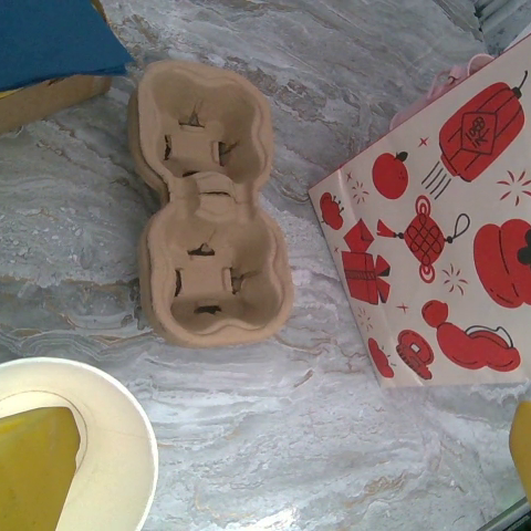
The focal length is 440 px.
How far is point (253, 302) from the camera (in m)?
0.335
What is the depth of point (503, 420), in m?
0.506
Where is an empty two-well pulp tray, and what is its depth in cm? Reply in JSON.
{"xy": [211, 216], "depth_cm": 31.2}
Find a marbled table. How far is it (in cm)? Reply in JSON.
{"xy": [368, 441], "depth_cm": 40.4}
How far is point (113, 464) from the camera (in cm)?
21.0
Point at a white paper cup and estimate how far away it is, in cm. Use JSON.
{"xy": [122, 437], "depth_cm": 20.3}
